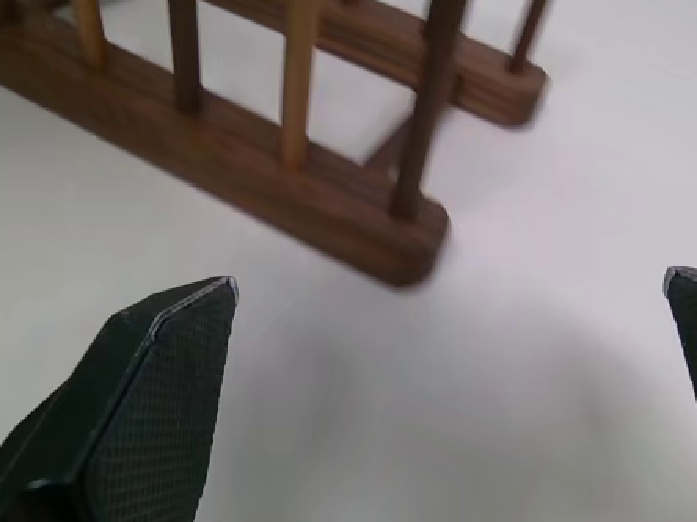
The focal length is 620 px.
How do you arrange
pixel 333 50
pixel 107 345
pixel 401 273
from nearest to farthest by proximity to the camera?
pixel 107 345
pixel 401 273
pixel 333 50

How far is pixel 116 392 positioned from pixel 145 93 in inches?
5.85

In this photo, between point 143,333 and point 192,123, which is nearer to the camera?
point 143,333

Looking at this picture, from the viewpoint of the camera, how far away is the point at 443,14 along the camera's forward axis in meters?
0.135

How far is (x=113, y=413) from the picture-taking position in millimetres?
64

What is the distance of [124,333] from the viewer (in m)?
0.075

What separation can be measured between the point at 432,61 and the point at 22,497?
0.119 metres

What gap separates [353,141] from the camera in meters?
0.222

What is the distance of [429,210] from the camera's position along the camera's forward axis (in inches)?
6.87

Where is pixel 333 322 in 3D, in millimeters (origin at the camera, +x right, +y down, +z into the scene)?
(-4, 16, 164)

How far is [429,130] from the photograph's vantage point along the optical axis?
0.154 meters

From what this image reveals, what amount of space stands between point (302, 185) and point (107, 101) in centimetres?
6.9

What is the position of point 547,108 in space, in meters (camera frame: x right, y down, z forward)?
(0.083, -0.064, 0.253)

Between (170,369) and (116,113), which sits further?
(116,113)

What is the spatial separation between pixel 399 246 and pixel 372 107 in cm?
9.4

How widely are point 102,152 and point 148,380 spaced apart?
5.87 inches

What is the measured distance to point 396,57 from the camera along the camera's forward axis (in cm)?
25.0

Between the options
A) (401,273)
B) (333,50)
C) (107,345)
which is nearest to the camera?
(107,345)

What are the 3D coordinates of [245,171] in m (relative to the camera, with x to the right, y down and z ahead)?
(-0.029, -0.025, 0.178)

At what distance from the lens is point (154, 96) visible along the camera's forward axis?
193 millimetres

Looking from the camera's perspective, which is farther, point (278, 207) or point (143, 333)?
point (278, 207)

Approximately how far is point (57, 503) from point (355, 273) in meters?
0.124

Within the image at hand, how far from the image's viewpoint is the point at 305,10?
5.82 inches
